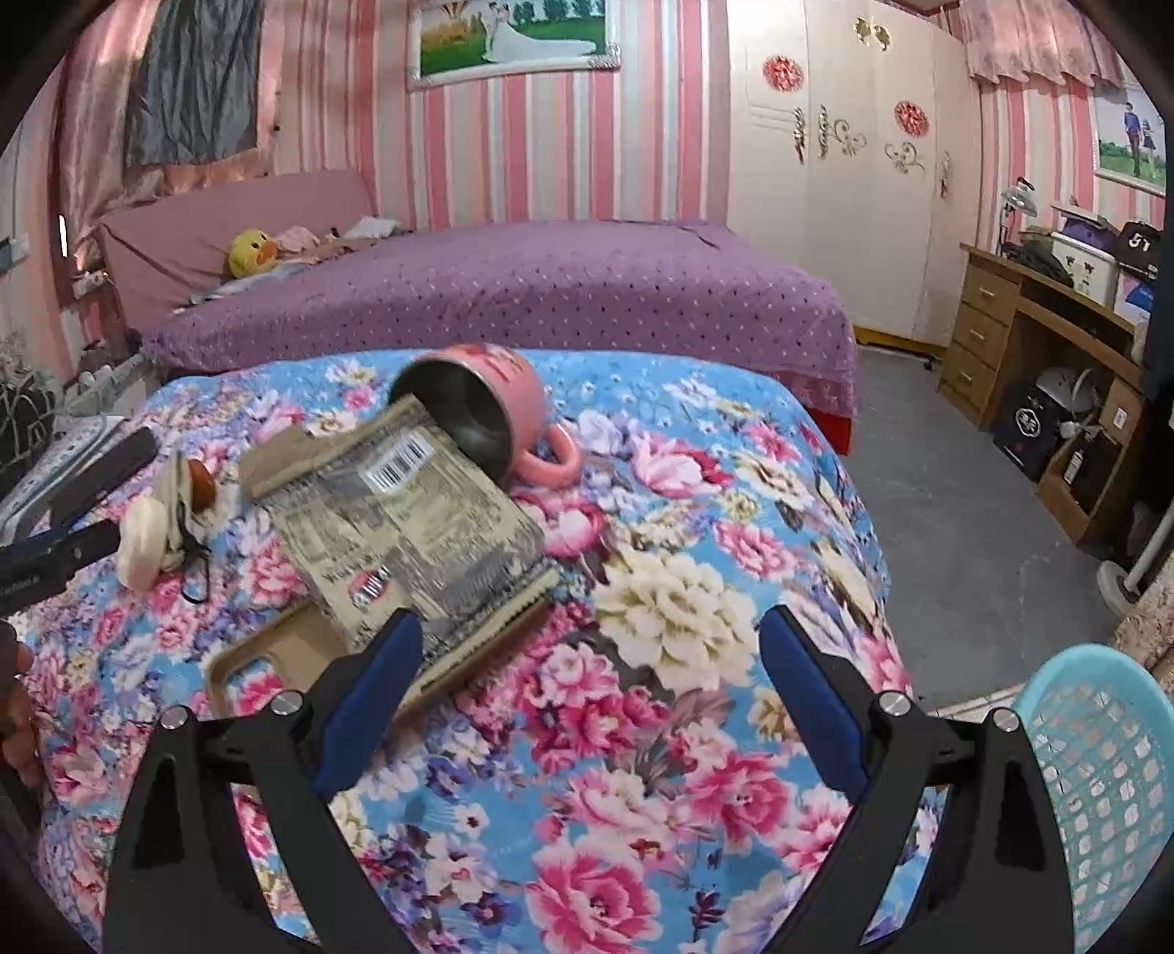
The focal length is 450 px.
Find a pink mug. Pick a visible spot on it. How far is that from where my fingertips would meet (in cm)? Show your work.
Where the fingertips would meet: at (591, 606), depth: about 12.9 cm
Pink mug: at (483, 392), depth: about 20.8 cm
Ahead = object depth - fingertip depth = 20.8 - 12.9 = 7.9 cm
Right of the fingertips: about -5.1 cm
Down from the fingertips: about -7.9 cm
Distance = sqrt(ahead^2 + right^2 + down^2) = sqrt(7.9^2 + (-5.1)^2 + (-7.9)^2) = 12.3 cm
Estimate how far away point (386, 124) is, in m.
2.03
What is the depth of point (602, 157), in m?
2.19
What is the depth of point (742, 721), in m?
0.13
